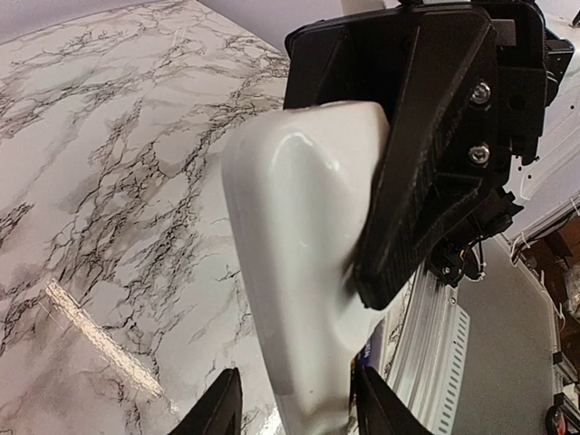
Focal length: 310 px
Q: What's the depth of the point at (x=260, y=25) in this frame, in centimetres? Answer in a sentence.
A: In this image, the depth of the point at (x=260, y=25) is roughly 60.5 centimetres.
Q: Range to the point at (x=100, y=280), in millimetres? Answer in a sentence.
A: The point at (x=100, y=280) is at a depth of 213 millimetres.
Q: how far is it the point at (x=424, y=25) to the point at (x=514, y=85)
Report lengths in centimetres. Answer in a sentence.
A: The point at (x=424, y=25) and the point at (x=514, y=85) sit about 4.0 centimetres from each other.
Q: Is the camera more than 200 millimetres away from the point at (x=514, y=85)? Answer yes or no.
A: no
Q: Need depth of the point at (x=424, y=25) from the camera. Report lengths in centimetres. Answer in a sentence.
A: From where the picture was taken, the point at (x=424, y=25) is about 6.4 centimetres away.
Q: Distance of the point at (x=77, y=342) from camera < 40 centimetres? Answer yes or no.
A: yes
